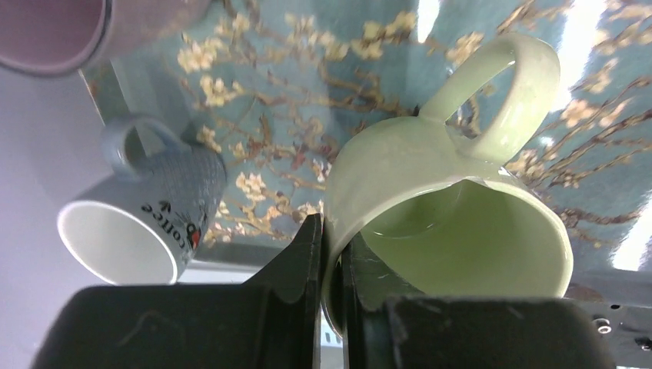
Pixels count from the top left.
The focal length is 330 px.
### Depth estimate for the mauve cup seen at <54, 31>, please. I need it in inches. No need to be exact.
5

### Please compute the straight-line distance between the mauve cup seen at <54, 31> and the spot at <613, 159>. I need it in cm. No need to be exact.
29

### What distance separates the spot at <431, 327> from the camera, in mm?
41

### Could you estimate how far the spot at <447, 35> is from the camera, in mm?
173

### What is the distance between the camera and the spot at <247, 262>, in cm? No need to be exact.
30

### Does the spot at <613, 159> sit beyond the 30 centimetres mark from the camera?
no

